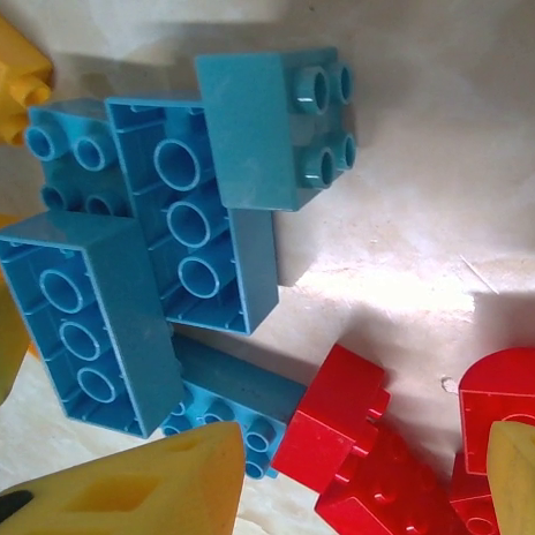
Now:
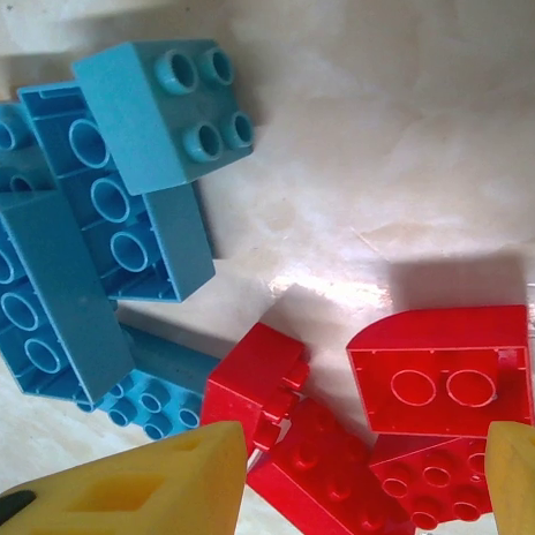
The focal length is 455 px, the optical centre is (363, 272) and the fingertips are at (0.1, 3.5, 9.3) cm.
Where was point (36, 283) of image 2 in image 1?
[109, 314]
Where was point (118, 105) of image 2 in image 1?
[240, 124]
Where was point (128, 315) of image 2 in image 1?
[182, 328]
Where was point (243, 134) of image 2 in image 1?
[349, 156]
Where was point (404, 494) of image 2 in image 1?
[488, 533]
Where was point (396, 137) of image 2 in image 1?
[530, 169]
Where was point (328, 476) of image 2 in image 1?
[406, 510]
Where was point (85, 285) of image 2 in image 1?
[148, 310]
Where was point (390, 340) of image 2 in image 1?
[506, 384]
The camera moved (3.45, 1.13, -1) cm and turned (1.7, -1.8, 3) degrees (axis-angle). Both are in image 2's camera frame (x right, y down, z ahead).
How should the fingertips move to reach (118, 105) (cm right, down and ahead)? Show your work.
In image 1: (240, 124)
Lens distortion: small
Without the rotation = (240, 124) rotated by (-1.7, 1.8, -3) degrees = (249, 146)
Disparity in x = 249 - 118 = 131 px
Pixels from centre = 249 - 363 = -114 px
Depth = (focal length × move right - pixels from centre × move ahead) / disparity = (455 × 3.45 - (-114) × (-1)) / 131 = (1569.75 - 114) / 131 = 1455.75 / 131 = 11.1 cm
Right of the camera = (x - centre x) × depth / focal length = (118 - 363) × 11.1 / 455 = -6.0 cm
Down from the camera = (y - centre y) × depth / focal length = (105 - 272) × 11.1 / 455 = -4.1 cm
Offset = (right, down, depth) - fingertips = (-6.0, -4.1, 11.1) - (0.1, 3.5, 9.3) = (-6.1, -7.6, 1.8) cm
Between the fingers? no
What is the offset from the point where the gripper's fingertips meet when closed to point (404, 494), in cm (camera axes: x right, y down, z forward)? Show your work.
In image 1: (488, 533)
Lens distortion: small
Without the rotation = (488, 533) rotated by (-1.7, 1.8, -3) degrees = (520, 546)
Disparity in x = 520 - 404 = 116 px
Pixels from centre = 520 - 363 = 157 px
Depth = (focal length × move right - pixels from centre × move ahead) / disparity = (455 × 3.45 - 157 × (-1)) / 116 = (1569.75 - (-157)) / 116 = 1726.75 / 116 = 14.9 cm
Right of the camera = (x - centre x) × depth / focal length = (404 - 363) × 14.9 / 455 = 1.3 cm
Down from the camera = (y - centre y) × depth / focal length = (494 - 272) × 14.9 / 455 = 7.3 cm
Offset = (right, down, depth) - fingertips = (1.3, 7.3, 14.9) - (0.1, 3.5, 9.3) = (1.2, 3.8, 5.6) cm
Between the fingers? no
